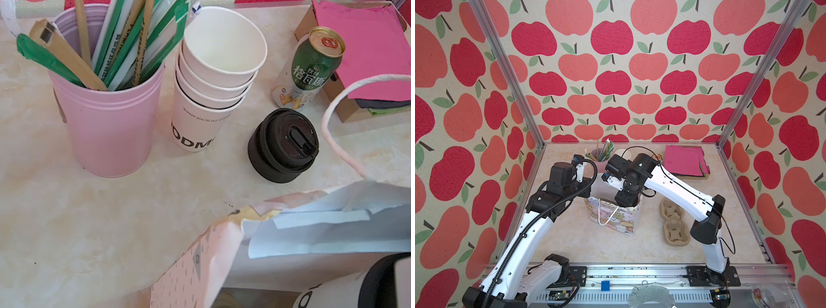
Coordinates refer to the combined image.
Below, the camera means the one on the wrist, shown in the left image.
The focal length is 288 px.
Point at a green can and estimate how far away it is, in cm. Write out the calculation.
Location: (312, 66)
Edge pixels: (291, 57), (325, 82)
Size in pixels = sqrt((325 - 291)^2 + (82 - 57)^2) = 42 px
Real size: about 5.9 cm
Depth = focal length * real size / size in pixels = 288 * 5.9 / 42 = 40.5 cm
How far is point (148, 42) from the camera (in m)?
0.277
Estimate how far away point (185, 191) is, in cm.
39.1
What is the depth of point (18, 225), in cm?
33.2
